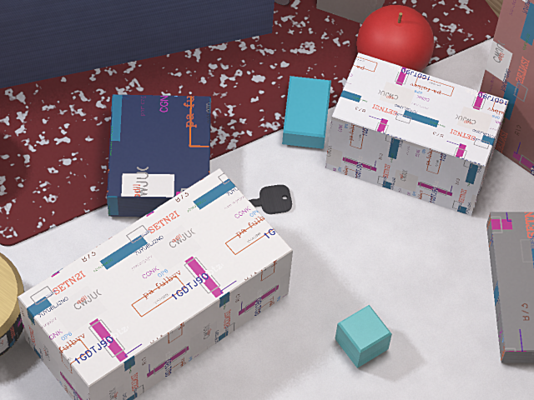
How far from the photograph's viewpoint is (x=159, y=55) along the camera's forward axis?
4.301 feet

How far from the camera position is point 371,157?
1232 mm

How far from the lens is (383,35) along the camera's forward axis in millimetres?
1266

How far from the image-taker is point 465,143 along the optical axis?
3.929ft

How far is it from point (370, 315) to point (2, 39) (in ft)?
1.124

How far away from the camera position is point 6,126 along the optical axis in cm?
127.2

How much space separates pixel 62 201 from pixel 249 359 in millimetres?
188

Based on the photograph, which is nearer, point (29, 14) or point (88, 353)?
point (88, 353)

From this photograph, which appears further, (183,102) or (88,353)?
(183,102)

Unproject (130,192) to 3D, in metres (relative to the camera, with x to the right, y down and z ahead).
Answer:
(-0.099, -0.006, 1.213)

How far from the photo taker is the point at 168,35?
129.2 centimetres

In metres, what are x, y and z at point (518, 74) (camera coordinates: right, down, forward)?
(0.180, -0.090, 1.195)

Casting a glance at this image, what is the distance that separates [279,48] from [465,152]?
0.202 meters

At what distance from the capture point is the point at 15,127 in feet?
4.172

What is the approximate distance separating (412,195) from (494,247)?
7.9 cm

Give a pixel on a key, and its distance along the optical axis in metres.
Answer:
(274, 199), 1.247 metres

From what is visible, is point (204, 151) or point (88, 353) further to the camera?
point (204, 151)

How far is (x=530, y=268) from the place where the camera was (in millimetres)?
1207
